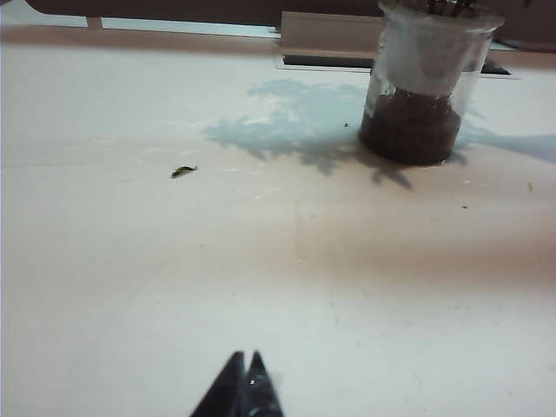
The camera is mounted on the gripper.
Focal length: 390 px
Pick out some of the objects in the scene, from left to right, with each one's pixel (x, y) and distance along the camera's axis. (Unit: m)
- dried leaf: [182, 171], 0.369 m
- clear plastic cup: [426, 68], 0.358 m

